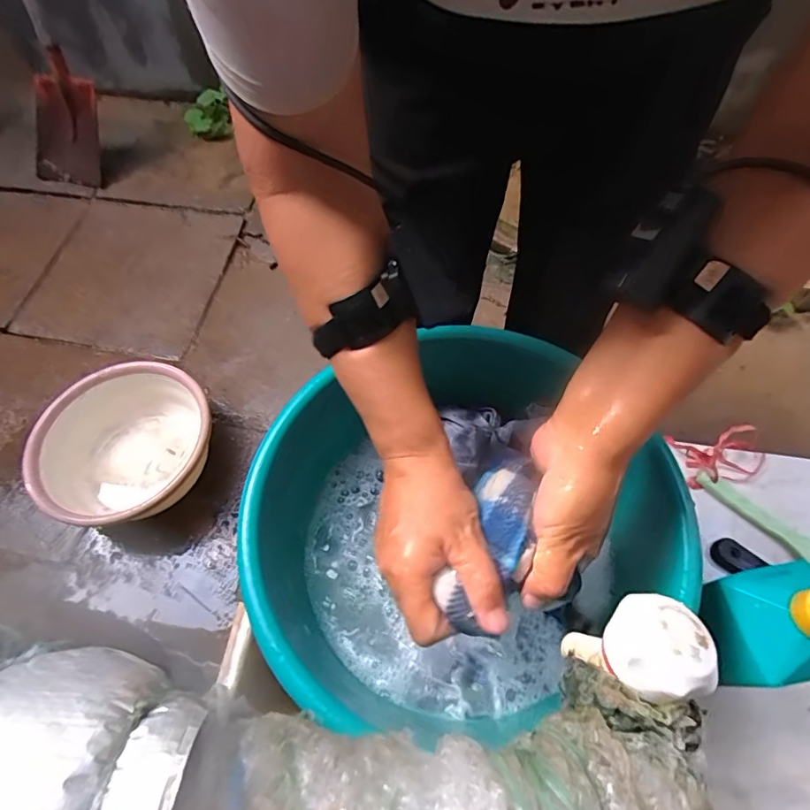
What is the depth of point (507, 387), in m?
0.377
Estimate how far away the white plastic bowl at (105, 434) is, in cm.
103.5
